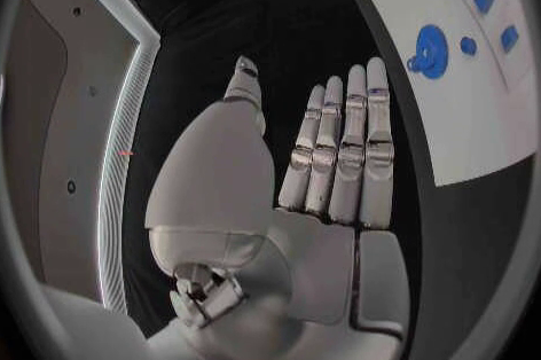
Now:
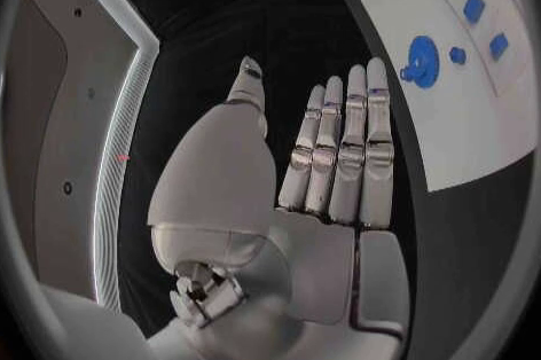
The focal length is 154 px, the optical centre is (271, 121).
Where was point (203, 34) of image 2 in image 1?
[203, 28]
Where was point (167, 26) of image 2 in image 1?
[168, 21]
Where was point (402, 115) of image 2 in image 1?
[409, 107]
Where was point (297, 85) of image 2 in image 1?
[300, 76]
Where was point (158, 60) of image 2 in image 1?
[159, 55]
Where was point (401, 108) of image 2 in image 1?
[408, 100]
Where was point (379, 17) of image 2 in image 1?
[385, 6]
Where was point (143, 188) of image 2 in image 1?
[147, 184]
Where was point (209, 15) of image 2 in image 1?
[209, 8]
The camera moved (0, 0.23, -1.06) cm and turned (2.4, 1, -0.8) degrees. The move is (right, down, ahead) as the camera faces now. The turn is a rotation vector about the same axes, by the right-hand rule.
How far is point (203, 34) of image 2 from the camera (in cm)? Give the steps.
Same point in image 1: (203, 28)
Lens distortion: too large to triangulate
Depth ≈ 116.0 cm
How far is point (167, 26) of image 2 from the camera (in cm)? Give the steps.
Same point in image 1: (168, 21)
Lens distortion: too large to triangulate
Depth ≈ 130.1 cm
